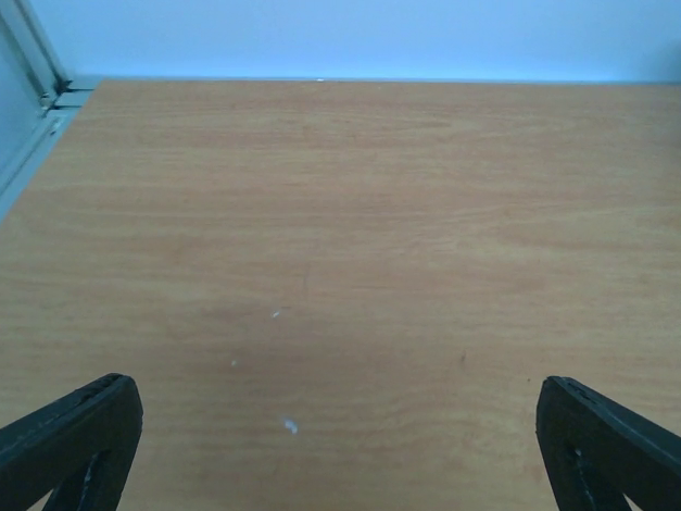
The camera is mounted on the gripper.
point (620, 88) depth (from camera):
386 mm.
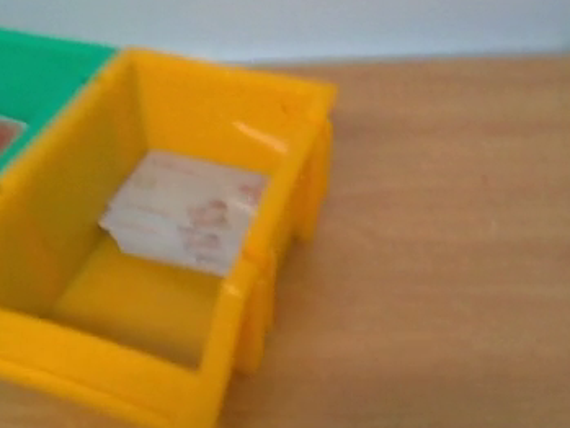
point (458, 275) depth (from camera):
338 mm.
